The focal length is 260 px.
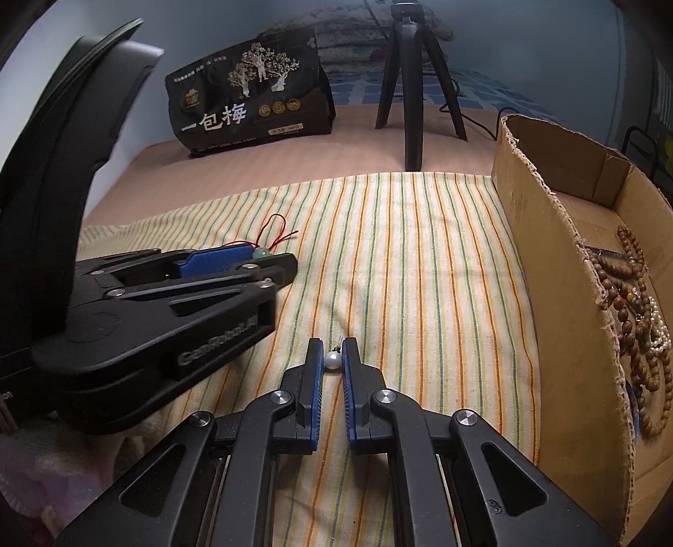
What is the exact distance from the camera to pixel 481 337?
0.361 ft

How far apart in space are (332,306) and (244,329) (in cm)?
6.4

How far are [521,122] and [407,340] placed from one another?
0.19 m

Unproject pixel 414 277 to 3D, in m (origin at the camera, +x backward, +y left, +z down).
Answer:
(-0.139, -0.042, 0.002)

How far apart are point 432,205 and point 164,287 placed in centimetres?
17.0

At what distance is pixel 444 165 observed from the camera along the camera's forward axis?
224 millimetres

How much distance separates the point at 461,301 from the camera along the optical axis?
12.5 cm

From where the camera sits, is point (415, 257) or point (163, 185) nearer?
point (415, 257)

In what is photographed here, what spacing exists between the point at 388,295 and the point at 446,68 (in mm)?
258

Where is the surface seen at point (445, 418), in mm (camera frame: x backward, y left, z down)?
(-69, -35, 46)

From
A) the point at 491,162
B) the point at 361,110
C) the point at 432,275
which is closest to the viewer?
the point at 432,275

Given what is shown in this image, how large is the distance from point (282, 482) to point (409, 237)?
0.15 meters

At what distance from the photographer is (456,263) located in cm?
14.1

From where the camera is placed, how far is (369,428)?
6.9 centimetres

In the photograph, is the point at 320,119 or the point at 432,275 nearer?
the point at 432,275

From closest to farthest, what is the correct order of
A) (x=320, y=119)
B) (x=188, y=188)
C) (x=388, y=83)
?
(x=388, y=83) → (x=188, y=188) → (x=320, y=119)

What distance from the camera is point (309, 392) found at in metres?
0.08

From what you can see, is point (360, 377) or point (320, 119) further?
point (320, 119)

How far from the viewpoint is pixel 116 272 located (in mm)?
93

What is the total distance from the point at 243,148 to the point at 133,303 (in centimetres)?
32.3

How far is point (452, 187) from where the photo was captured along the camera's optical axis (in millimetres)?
189

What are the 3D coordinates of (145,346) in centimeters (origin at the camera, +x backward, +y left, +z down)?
(-4.4, 4.1, 1.6)

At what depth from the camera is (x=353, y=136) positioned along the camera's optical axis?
29.1 cm
